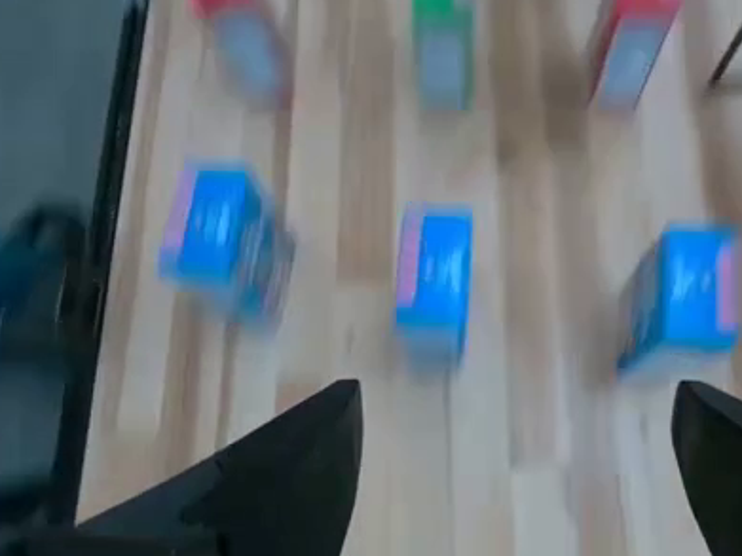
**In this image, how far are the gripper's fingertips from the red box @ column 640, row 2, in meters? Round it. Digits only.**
0.41

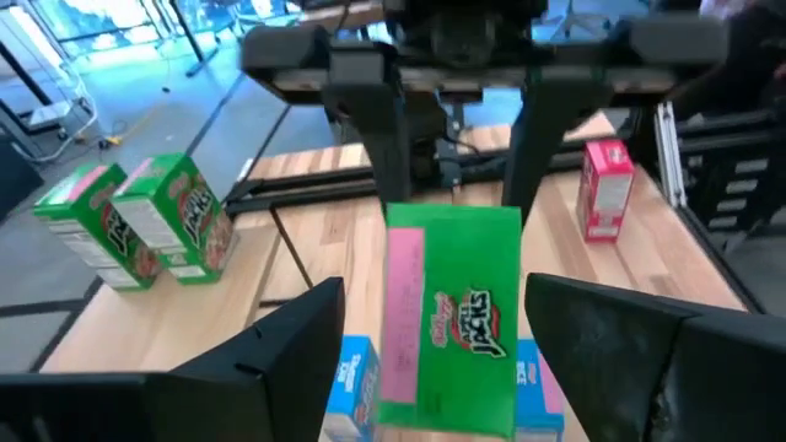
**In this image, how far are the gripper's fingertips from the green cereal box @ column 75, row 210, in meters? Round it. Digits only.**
0.39

